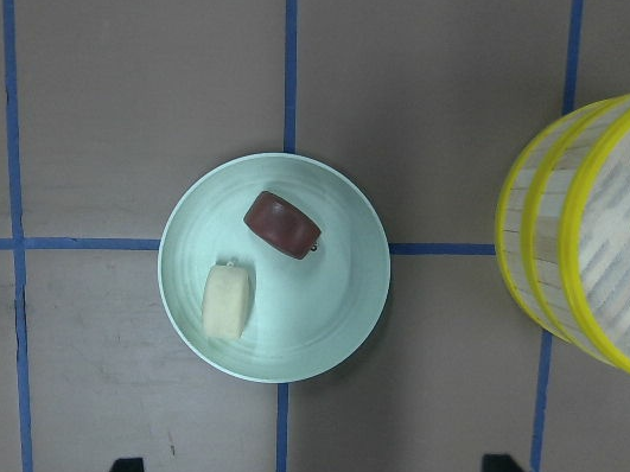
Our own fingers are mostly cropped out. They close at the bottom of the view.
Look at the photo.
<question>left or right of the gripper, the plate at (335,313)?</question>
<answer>right</answer>
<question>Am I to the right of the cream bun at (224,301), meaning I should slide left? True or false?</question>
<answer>true</answer>
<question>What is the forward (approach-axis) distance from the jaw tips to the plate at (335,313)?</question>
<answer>33.8 cm</answer>
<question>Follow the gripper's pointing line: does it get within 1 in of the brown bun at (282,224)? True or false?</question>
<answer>false</answer>
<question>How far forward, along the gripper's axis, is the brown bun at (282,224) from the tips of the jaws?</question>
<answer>29.7 cm</answer>
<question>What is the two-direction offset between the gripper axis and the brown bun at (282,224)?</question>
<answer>right: 0.1 cm; up: 6.5 cm</answer>
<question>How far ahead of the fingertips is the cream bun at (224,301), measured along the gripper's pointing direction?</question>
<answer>29.9 cm</answer>
